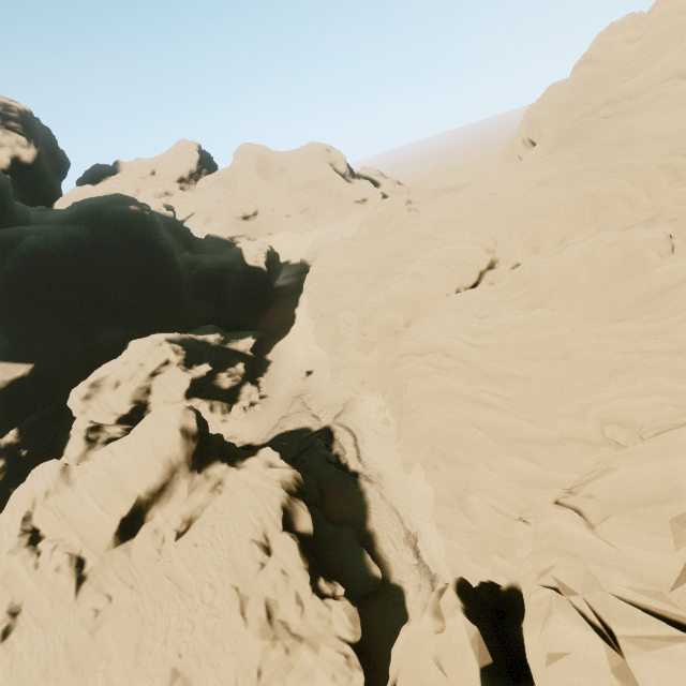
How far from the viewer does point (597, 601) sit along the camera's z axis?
4.55m

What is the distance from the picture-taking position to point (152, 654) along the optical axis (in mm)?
15820

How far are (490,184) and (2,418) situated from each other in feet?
188

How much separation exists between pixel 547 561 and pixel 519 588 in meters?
1.94

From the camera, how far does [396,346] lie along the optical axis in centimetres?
3125

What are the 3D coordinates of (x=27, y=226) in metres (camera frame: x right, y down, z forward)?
(-43.28, -15.95, 47.03)

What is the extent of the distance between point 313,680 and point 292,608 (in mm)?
2892

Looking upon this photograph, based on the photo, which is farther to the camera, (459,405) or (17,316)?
(17,316)

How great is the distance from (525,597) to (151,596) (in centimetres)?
2001

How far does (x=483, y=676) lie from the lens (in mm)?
4621

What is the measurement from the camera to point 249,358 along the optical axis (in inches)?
1955

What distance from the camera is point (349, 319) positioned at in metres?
40.7

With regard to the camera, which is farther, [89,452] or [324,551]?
[89,452]

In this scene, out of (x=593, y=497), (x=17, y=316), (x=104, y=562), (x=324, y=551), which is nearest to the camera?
(x=593, y=497)

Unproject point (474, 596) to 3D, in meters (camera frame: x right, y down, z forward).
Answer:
(2.66, 5.14, 6.96)

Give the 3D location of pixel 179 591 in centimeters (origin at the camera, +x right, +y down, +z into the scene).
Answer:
(-862, 1308, 1808)

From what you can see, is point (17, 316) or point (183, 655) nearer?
point (183, 655)

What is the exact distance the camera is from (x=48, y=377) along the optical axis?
3884 cm

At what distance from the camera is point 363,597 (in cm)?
2028

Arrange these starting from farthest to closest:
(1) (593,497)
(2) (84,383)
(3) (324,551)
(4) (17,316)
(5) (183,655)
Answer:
1. (4) (17,316)
2. (2) (84,383)
3. (3) (324,551)
4. (5) (183,655)
5. (1) (593,497)

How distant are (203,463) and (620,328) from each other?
86.0ft

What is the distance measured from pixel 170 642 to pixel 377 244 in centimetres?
3776

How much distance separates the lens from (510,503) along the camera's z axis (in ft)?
59.2
